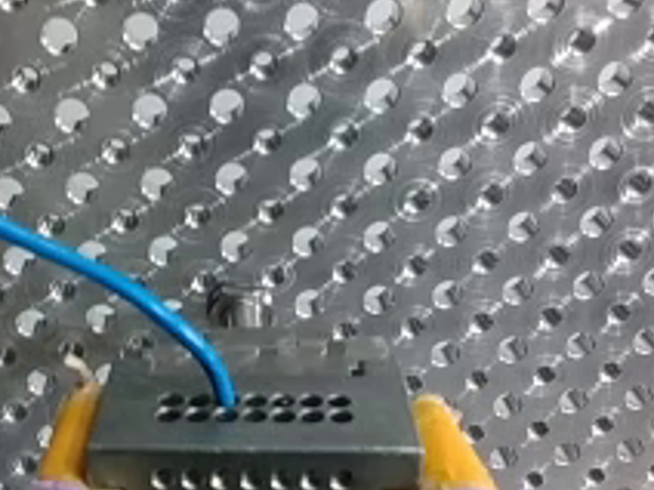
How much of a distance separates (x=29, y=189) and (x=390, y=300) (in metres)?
0.106

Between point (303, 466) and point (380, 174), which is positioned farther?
point (380, 174)

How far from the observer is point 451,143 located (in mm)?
251

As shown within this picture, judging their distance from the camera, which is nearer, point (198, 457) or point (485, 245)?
point (198, 457)

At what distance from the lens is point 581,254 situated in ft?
0.884

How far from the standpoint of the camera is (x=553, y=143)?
254mm

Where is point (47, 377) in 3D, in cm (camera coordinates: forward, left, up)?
(26.7, 8.2, -3.9)

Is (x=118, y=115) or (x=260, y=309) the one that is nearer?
(x=118, y=115)

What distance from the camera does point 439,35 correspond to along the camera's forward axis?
0.238 m

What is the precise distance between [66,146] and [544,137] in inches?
4.95

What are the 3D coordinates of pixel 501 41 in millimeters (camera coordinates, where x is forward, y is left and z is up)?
(244, -44, 51)

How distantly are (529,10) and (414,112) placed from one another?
36 mm

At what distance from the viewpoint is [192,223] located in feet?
0.828

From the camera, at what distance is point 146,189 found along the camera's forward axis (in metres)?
0.247

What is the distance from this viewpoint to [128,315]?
0.262 meters

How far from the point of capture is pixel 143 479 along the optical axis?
136mm

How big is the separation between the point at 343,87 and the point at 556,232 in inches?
2.92
